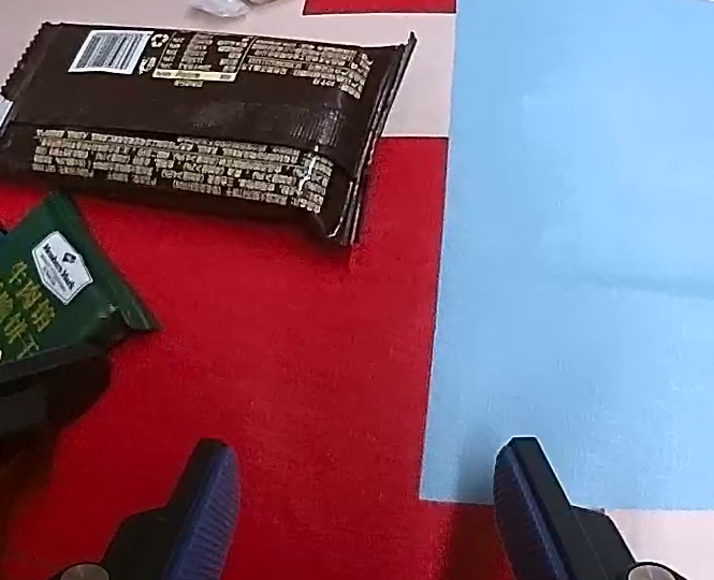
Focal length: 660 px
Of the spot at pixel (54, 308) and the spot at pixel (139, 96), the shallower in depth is the spot at pixel (54, 308).
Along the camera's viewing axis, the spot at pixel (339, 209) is 15.1 cm out.
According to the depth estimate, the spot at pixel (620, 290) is 14.5 cm from the camera.
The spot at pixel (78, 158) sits 16.3 cm from the camera.
